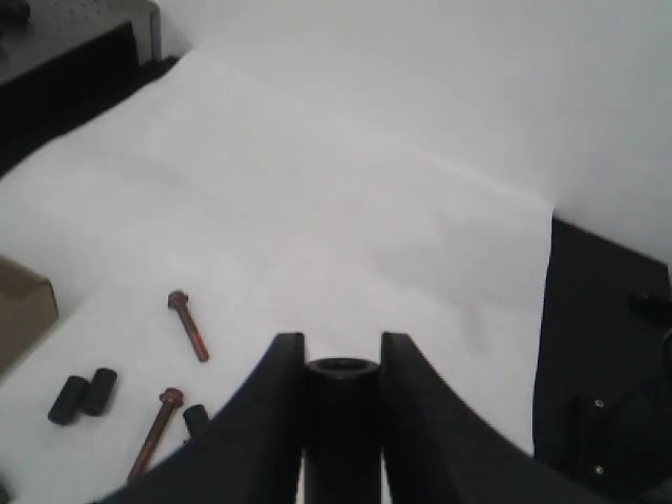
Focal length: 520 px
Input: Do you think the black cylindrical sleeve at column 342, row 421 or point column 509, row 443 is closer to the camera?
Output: point column 509, row 443
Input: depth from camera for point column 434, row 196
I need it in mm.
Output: 704 mm
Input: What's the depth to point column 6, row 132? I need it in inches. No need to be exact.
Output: 24 in
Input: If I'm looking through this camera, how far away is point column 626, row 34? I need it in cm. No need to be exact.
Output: 56 cm
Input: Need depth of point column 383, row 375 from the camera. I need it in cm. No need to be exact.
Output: 11 cm
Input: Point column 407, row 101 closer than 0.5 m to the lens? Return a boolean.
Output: false
